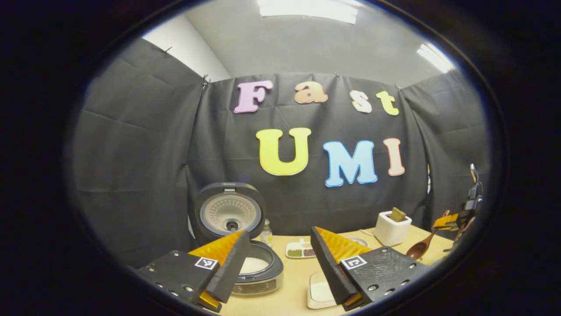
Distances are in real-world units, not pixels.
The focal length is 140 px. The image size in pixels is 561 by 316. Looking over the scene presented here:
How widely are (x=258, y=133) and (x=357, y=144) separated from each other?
67.1cm

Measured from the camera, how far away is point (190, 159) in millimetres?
905

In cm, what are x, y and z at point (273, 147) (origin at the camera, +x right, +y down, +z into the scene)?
(-4.7, -9.3, 88.1)

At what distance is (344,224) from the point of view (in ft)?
2.539

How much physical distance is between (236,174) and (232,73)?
2.911m

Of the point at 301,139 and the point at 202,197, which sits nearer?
the point at 202,197

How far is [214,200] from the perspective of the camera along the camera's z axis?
40.3 cm

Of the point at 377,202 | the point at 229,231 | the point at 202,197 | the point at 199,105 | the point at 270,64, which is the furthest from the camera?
the point at 270,64

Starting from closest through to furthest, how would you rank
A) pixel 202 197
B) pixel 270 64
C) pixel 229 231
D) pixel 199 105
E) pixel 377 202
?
1. pixel 202 197
2. pixel 229 231
3. pixel 377 202
4. pixel 199 105
5. pixel 270 64

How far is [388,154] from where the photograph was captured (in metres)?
0.785

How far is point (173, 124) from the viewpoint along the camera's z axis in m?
0.764

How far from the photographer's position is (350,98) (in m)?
0.880

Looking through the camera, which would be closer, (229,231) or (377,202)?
(229,231)

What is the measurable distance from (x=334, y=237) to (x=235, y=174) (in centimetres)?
84.8

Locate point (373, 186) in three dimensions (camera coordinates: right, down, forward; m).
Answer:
(0.622, 0.202, 0.775)

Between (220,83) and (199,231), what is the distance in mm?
1504

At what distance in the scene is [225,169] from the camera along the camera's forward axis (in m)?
0.902

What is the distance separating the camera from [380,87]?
860 millimetres

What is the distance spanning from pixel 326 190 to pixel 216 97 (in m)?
1.214

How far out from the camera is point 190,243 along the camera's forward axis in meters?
0.730

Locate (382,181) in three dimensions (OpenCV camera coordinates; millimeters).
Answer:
(699, 166, 770)

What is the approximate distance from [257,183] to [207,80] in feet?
4.421

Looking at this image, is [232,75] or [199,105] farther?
[232,75]
